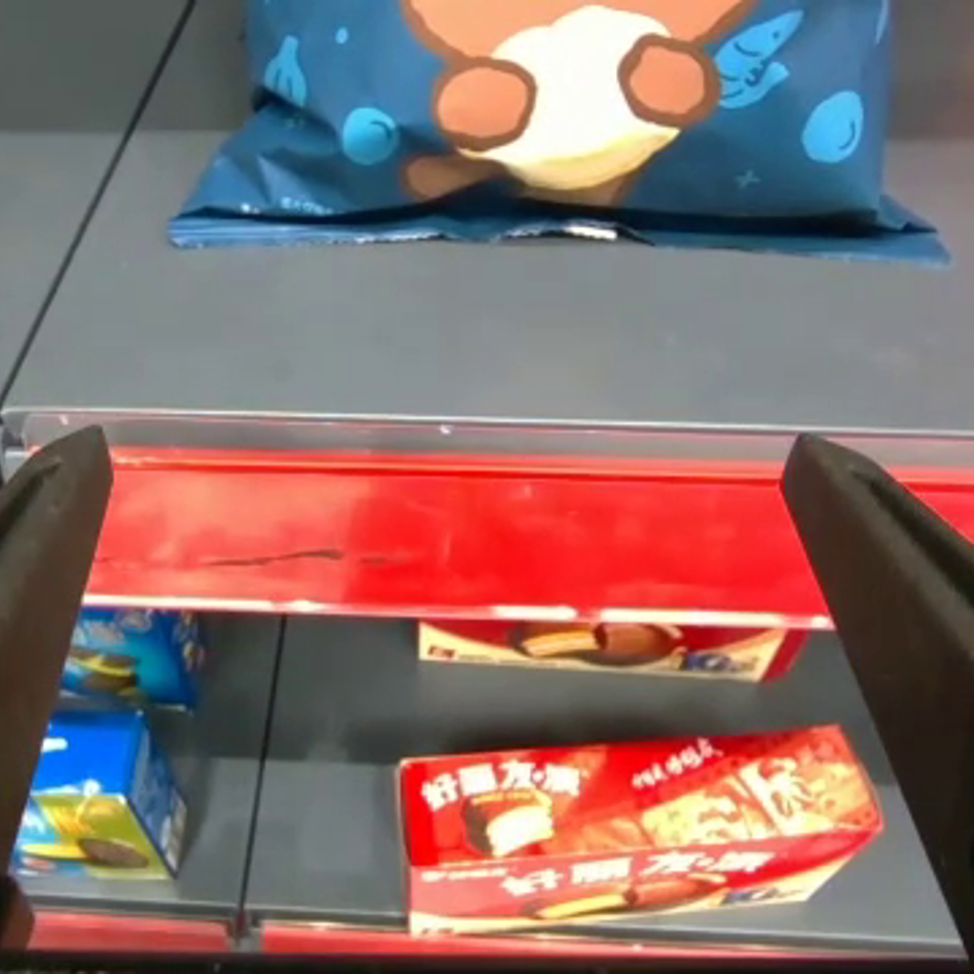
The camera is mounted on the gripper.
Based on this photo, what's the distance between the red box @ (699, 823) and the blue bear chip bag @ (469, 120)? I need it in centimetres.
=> 38.0 cm
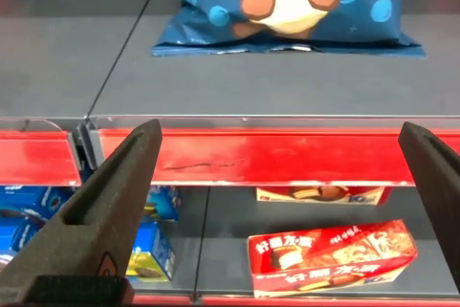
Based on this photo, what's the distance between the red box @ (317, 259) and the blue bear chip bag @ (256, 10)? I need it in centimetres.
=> 36.5 cm
